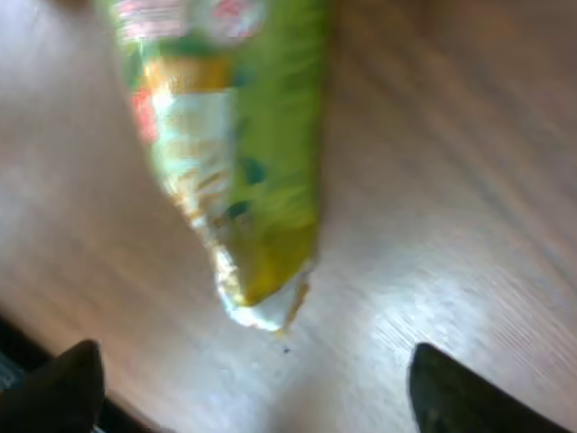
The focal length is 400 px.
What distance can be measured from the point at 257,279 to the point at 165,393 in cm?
18.9

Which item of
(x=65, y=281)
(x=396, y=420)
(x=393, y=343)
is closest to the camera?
(x=393, y=343)

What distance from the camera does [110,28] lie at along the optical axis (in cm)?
15.7

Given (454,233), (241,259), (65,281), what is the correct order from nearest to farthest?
(241,259) < (454,233) < (65,281)

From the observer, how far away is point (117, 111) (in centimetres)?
17.5

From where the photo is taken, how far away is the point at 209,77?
10.8 centimetres

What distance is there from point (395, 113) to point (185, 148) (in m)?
0.076

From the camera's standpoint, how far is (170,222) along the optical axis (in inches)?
7.84

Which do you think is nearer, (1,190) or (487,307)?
(487,307)

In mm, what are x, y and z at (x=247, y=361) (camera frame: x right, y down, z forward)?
(-25, 86, 235)

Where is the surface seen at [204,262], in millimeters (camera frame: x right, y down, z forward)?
(-44, 24, 206)

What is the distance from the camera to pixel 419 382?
0.092m

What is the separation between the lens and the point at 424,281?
17.5 centimetres

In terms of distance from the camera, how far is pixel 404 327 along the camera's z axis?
19.0 centimetres

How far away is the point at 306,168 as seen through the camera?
0.473ft

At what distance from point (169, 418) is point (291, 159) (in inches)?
10.01

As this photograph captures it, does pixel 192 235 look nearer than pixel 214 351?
Yes

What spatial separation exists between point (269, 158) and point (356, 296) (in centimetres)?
9.1

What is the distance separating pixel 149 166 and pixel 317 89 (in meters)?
0.094

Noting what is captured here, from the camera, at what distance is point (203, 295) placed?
0.715ft

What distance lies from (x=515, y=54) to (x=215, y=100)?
9.3 centimetres

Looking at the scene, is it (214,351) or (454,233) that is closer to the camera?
(454,233)

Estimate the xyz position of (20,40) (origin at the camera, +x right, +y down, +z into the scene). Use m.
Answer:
(-0.123, -0.081, 0.171)
